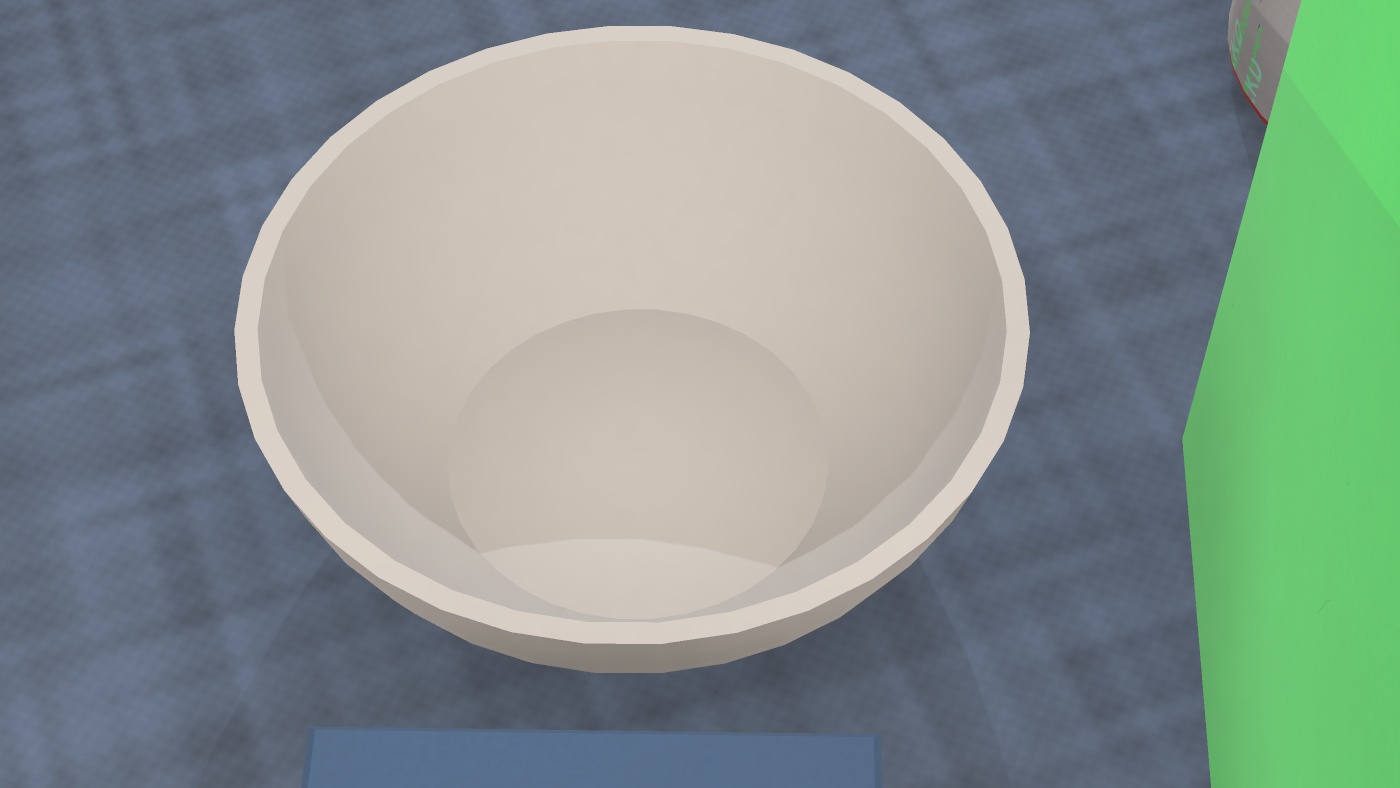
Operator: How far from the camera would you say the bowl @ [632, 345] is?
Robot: 35.6 cm
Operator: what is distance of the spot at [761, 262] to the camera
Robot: 35.6 cm
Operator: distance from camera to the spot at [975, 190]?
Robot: 32.8 cm
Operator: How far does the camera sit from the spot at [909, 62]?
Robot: 39.7 cm
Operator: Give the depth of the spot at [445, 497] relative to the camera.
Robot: 33.8 cm
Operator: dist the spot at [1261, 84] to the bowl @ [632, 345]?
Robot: 11.0 cm
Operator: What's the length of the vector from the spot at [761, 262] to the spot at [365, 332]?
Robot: 6.0 cm
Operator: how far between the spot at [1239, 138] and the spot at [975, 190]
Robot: 7.7 cm
